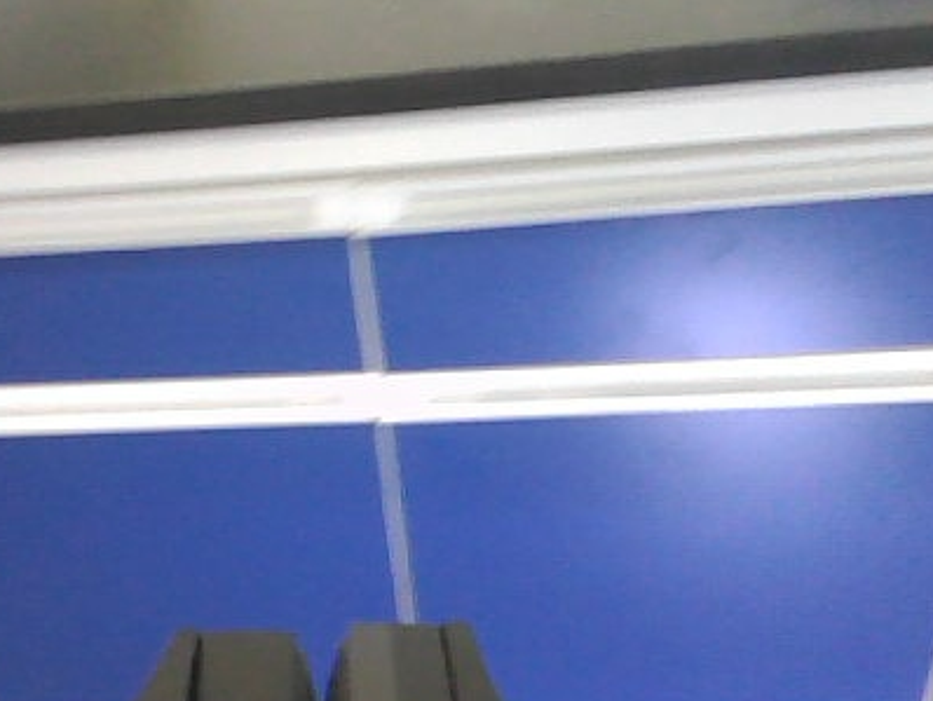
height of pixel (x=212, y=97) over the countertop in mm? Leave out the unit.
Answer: 0
